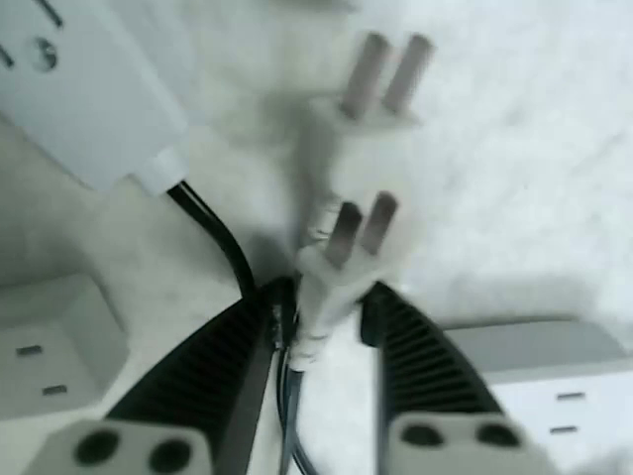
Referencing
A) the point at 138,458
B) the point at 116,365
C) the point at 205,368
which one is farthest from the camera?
the point at 116,365

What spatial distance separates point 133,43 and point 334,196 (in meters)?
0.047

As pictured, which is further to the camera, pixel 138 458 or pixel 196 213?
pixel 196 213

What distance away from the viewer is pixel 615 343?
0.125 metres

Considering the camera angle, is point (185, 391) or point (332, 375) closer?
point (185, 391)

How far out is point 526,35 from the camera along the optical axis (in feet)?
0.312

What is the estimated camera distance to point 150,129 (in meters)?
0.086

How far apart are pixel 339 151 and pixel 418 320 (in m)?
0.044

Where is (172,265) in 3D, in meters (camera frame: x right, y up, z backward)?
(-0.038, -0.007, -0.119)

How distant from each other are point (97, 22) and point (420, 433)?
0.087 metres

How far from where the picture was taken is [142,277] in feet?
0.395

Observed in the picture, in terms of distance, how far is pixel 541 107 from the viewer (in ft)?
0.331

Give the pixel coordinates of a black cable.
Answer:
(213, 232)

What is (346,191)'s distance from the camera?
0.097 m

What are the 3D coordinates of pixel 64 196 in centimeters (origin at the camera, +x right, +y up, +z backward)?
(-6.2, 1.0, -11.2)

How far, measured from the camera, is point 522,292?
0.394ft

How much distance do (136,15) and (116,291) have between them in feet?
0.233

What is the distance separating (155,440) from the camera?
7.3 cm
